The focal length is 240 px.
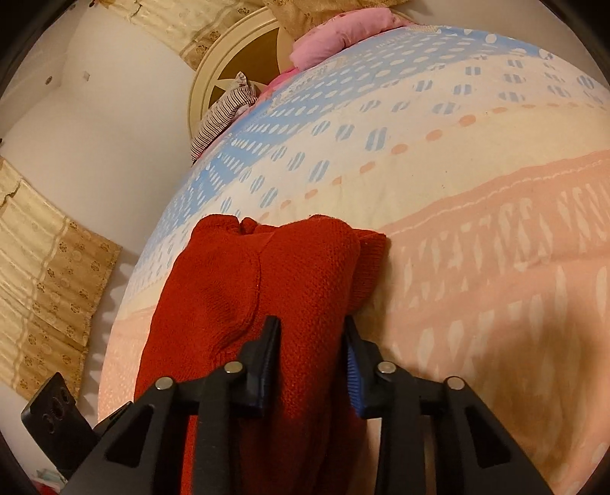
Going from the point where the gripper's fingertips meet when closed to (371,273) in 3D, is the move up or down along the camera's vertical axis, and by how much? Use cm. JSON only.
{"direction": "up", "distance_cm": 3.1}

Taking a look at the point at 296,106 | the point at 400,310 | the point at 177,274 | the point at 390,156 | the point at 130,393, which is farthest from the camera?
the point at 296,106

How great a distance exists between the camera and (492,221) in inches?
3.58

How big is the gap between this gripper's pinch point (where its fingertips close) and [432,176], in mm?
122

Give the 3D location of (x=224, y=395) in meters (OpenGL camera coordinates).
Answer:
(-0.026, -0.041, -0.062)

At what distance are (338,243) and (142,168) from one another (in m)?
2.418

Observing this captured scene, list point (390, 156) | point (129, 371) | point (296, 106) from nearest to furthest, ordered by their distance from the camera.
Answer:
point (390, 156) < point (129, 371) < point (296, 106)

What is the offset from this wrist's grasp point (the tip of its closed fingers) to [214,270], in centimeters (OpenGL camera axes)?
(-7.1, 3.1, -4.1)

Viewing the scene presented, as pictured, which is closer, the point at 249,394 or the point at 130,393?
the point at 249,394

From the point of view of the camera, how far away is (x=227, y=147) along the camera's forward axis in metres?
0.689

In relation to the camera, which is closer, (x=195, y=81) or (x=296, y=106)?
(x=296, y=106)

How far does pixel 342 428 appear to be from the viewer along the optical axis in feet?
0.290

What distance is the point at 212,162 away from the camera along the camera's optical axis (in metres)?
0.753

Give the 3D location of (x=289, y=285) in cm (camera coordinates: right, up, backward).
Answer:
(-0.8, -1.0, -11.3)

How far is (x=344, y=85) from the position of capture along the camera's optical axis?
0.340 metres

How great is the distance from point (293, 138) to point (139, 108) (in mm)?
2075

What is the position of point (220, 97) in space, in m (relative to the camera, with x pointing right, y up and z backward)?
(-0.619, 1.181, -1.287)

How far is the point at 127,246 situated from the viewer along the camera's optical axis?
4.998 feet

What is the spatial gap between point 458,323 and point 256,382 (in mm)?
85

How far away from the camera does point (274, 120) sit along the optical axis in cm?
48.0

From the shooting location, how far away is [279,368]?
8.7cm

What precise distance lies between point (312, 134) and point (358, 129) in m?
0.083

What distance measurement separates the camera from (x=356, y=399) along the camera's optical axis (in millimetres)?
70

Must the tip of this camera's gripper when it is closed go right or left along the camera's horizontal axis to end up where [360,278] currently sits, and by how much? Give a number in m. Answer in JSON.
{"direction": "right", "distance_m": 0.027}

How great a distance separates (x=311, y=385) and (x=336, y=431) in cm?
3.3

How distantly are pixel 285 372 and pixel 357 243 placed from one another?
0.070 m

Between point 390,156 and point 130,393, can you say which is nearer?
point 390,156
